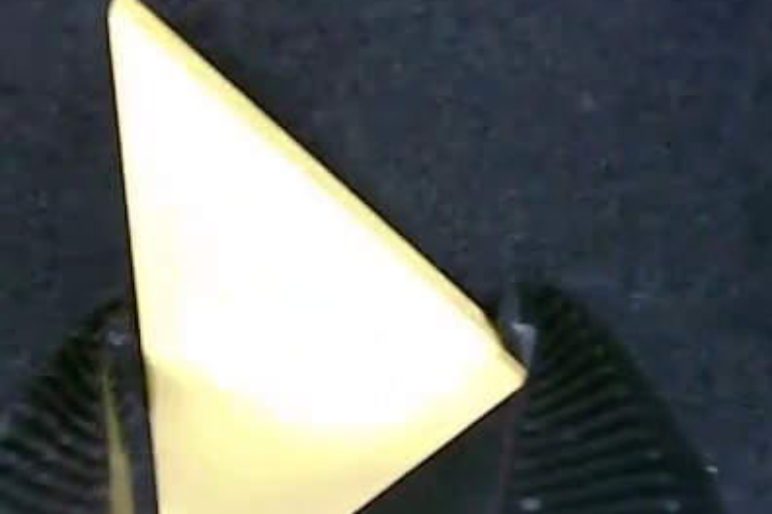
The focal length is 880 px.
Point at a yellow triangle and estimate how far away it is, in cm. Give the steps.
Location: (314, 359)
Endpoints: (140, 319), (452, 287)
Size in the image = √((452 - 140)² + (319 - 287)²) = 314 px
Physical size ≈ 4.0 cm
Distance = focal length · physical size / size in the image = 880 · 4.0 / 314 = 11.2 cm
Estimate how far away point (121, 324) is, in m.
0.114
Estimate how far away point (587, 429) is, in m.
0.095
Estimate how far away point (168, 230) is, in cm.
10.7
